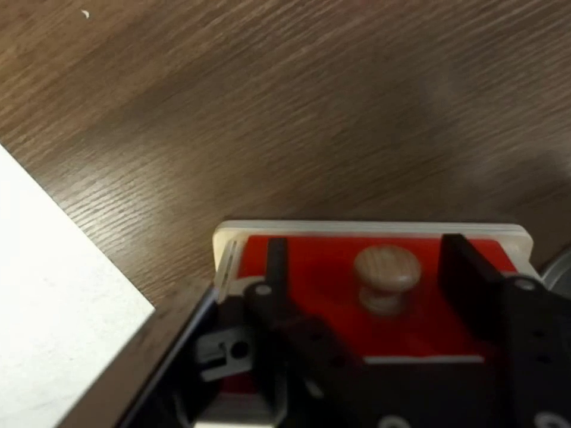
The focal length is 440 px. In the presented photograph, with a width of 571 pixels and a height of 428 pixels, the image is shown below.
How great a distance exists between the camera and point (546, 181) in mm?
188

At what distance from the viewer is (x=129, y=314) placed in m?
1.24

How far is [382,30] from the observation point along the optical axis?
16.4 cm

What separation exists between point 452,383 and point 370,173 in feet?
0.39

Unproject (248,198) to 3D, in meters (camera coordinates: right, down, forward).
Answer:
(-0.017, -0.007, 0.210)

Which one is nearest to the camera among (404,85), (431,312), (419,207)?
(431,312)

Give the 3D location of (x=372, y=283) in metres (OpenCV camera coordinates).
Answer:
(0.030, 0.024, 0.150)

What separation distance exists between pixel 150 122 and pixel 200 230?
0.192ft

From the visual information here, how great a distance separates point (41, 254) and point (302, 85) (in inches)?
47.04

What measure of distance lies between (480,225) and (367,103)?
80 mm

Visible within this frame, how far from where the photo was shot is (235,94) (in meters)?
0.18

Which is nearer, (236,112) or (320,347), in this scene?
(320,347)

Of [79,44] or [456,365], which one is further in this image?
[79,44]

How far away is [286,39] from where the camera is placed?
6.68 inches

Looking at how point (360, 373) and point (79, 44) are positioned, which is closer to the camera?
point (360, 373)

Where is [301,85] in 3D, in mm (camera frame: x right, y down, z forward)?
(7, -52, 179)

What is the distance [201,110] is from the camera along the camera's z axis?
0.19 meters

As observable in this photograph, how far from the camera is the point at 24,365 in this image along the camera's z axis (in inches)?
55.93

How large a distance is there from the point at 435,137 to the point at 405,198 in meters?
0.03

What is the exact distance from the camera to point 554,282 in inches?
8.28

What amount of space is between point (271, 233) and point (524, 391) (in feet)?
0.47

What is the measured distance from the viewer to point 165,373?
9.2cm

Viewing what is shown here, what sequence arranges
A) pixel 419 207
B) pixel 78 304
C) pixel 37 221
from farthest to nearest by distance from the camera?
pixel 78 304
pixel 37 221
pixel 419 207
